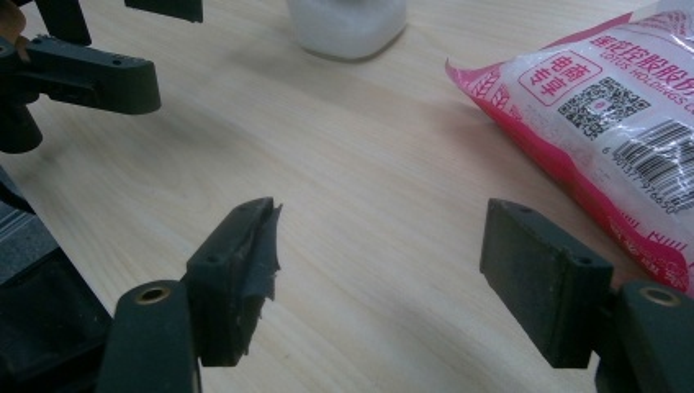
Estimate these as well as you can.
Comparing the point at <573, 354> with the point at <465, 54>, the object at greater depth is the point at <465, 54>.
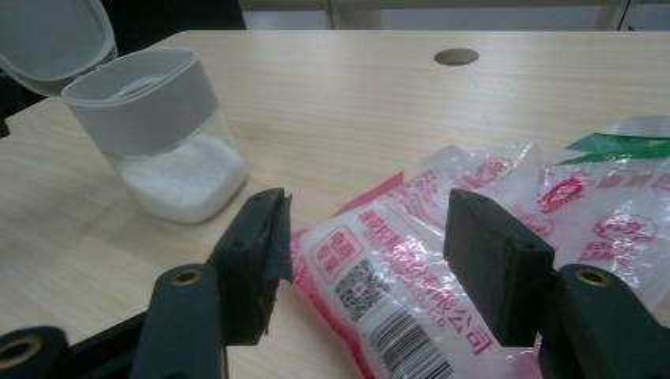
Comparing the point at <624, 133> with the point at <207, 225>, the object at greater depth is the point at <207, 225>.
